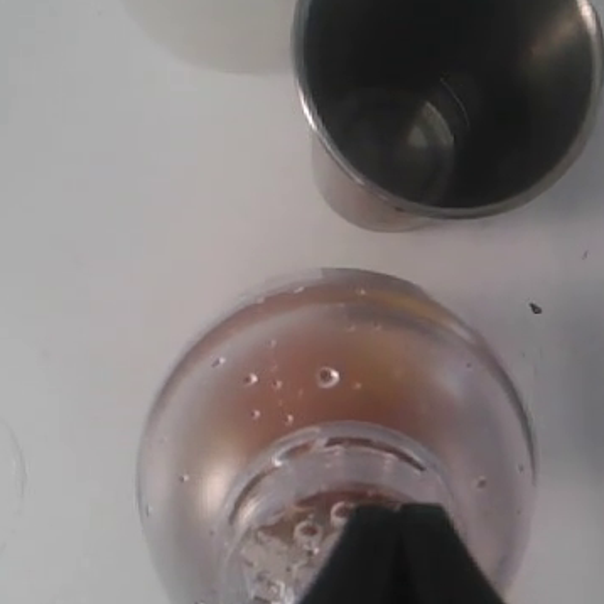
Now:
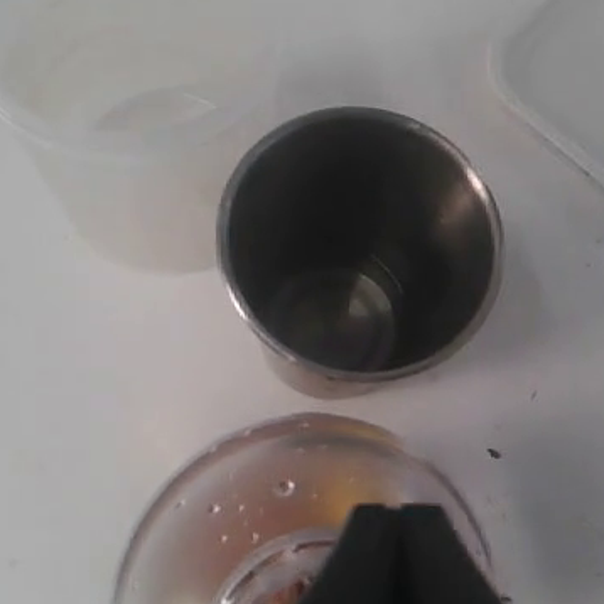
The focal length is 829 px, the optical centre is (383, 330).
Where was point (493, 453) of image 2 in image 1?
[535, 307]
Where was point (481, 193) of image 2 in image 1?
[589, 23]
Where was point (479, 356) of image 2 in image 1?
[537, 207]
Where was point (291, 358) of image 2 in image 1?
[356, 179]
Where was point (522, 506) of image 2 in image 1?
[556, 365]
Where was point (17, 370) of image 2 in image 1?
[57, 155]
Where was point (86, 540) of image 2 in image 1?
[119, 339]
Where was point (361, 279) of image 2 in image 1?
[426, 106]
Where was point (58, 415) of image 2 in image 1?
[97, 209]
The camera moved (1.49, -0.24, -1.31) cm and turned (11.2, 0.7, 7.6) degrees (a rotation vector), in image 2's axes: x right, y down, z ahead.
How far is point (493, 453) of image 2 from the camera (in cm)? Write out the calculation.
Same point in image 1: (535, 307)
Lens distortion: small
Corrected for the turn = (535, 307) rotated by (-11.2, -0.7, -7.6) degrees = (533, 450)
Parallax in x = 533 - 493 = 40 px
Pixels from centre = 533 - 383 = 150 px
Depth = (focal length * move right - pixels from centre * move ahead) / parallax = (829 * 1.49 - 150 * (-1.31)) / 40 = (1235.21 - (-196.5)) / 40 = 1431.71 / 40 = 35.8 cm
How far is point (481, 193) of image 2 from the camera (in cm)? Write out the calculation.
Same point in image 1: (589, 23)
Lens distortion: small
Corrected for the turn = (589, 23) rotated by (-11.2, -0.7, -7.6) degrees = (538, 175)
Parallax in x = 538 - 481 = 57 px
Pixels from centre = 538 - 383 = 155 px
Depth = (focal length * move right - pixels from centre * move ahead) / parallax = (829 * 1.49 - 155 * (-1.31)) / 57 = (1235.21 - (-203.05)) / 57 = 1438.26 / 57 = 25.2 cm
